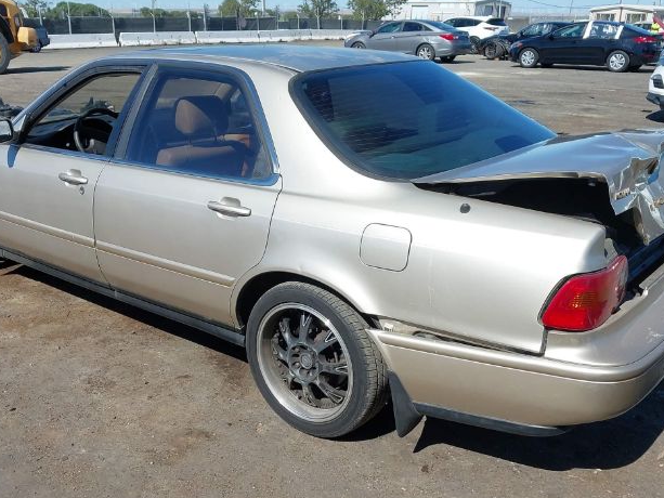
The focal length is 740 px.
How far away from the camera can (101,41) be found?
119 feet

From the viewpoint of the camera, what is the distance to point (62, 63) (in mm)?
25390

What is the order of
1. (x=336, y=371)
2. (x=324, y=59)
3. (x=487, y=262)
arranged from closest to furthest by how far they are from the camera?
(x=487, y=262)
(x=336, y=371)
(x=324, y=59)

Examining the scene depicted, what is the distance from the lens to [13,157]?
14.0ft

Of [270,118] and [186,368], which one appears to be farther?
[186,368]

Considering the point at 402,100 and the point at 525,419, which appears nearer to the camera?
the point at 525,419

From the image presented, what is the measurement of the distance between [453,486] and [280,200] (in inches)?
52.5

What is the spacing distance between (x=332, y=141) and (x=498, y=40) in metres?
26.9

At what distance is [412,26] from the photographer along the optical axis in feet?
84.9

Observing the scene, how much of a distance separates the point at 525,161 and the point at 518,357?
2.51 ft

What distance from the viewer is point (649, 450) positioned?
10.2 feet

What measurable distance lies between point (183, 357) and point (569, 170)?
7.48 feet

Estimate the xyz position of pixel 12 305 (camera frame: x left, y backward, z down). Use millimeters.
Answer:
(1995, -4603, 355)

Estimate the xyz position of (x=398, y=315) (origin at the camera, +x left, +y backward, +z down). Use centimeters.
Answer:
(-24, -275, 25)

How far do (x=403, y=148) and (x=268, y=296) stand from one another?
0.87 m

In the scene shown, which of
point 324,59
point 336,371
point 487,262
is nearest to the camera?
point 487,262

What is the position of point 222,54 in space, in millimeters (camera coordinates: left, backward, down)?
(538, -3658, -955)

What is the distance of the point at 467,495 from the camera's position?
2828 mm

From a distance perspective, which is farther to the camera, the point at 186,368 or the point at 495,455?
the point at 186,368

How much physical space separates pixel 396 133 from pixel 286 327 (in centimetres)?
99

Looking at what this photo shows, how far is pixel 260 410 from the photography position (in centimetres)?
342

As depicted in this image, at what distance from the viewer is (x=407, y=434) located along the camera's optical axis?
126 inches

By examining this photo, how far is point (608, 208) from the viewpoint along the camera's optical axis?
295 centimetres
